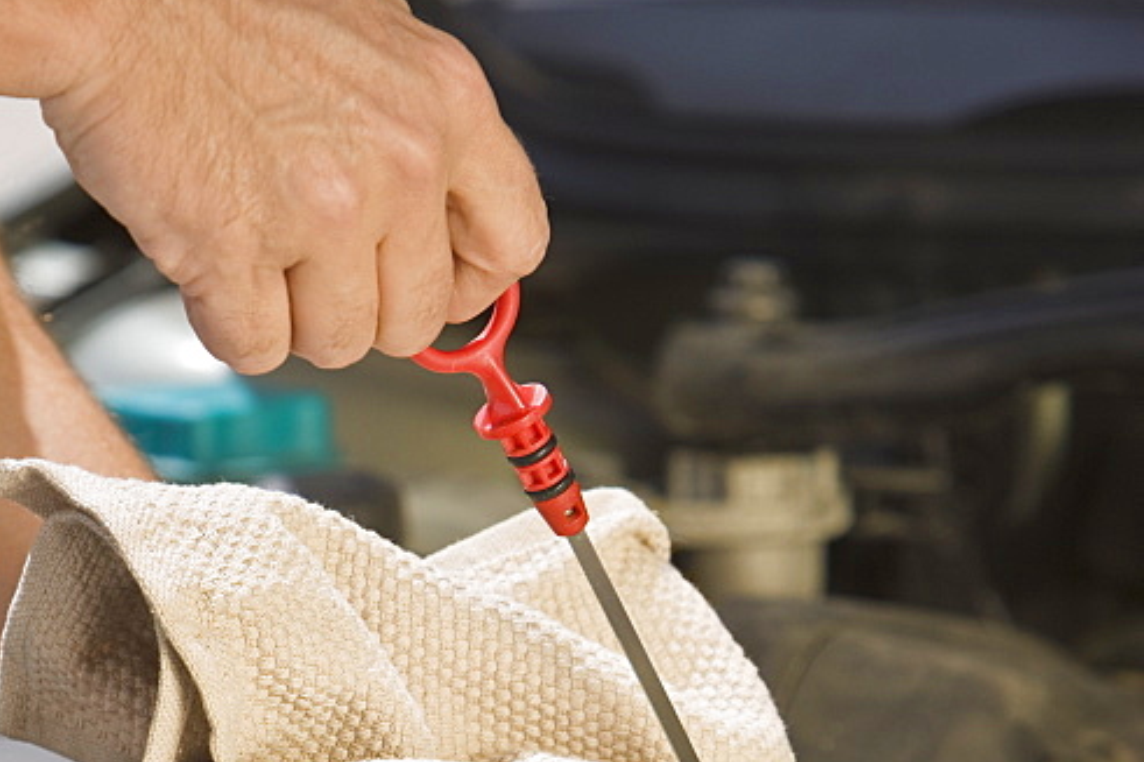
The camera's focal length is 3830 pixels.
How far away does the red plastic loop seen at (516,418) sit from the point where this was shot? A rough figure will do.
977 millimetres
